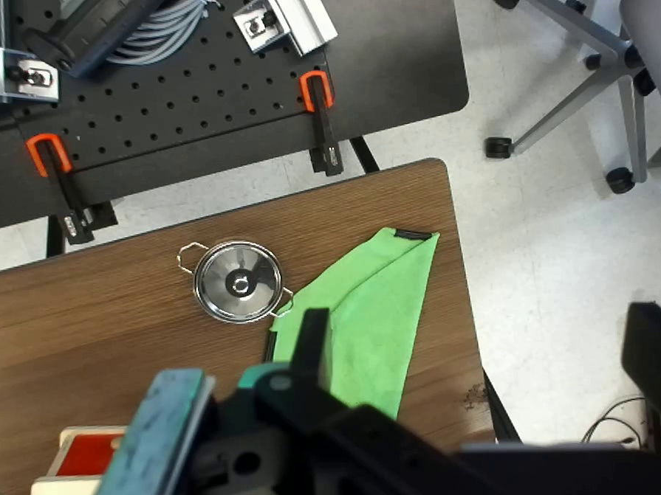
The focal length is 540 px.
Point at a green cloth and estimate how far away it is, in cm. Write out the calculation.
Pixel: (370, 286)
Edge pixels: (294, 297), (416, 326)
Apparent size = √((416 − 294)² + (326 − 297)²) = 125 px
Real size ≈ 16.2 cm
Distance = focal length × real size ÷ apparent size = 540 × 16.2 ÷ 125 = 70.0 cm
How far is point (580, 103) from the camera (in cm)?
114.6
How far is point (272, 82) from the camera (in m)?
0.569
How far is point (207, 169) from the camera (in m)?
0.577
